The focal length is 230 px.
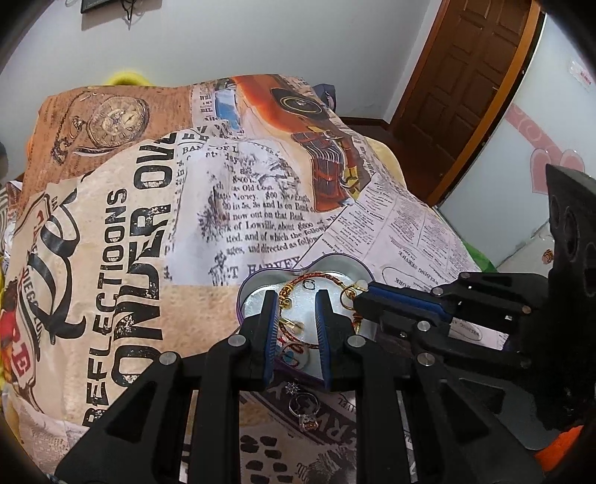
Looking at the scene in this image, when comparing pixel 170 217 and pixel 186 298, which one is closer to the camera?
pixel 186 298

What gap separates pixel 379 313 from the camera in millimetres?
120

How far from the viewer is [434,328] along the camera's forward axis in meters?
0.092

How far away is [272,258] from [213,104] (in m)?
0.471

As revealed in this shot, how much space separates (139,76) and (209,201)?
45.48 inches

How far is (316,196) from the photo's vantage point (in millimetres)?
252

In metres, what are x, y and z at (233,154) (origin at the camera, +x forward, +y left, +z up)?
(0.222, 0.068, 0.090)

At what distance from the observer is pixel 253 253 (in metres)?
0.191

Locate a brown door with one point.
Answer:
(466, 82)

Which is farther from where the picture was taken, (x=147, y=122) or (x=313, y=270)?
(x=147, y=122)

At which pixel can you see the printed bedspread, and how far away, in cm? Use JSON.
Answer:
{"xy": [112, 242], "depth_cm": 15.2}

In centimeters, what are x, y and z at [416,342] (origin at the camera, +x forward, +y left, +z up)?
(9.0, -5.5, -4.8)

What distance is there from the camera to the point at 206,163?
0.197m

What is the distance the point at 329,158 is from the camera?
29.6 centimetres

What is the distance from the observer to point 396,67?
4.543 feet

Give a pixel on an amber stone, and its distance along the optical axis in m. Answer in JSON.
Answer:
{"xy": [308, 424], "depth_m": 0.116}

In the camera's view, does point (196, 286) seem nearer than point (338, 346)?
No

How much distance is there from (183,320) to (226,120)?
380 millimetres

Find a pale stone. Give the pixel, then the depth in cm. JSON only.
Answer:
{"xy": [361, 285], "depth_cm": 16.7}

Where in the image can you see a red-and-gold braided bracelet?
(317, 276)

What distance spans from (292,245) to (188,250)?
0.094 m

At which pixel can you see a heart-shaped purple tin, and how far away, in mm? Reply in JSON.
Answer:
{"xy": [261, 277], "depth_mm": 156}

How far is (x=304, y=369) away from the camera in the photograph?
4.95 inches
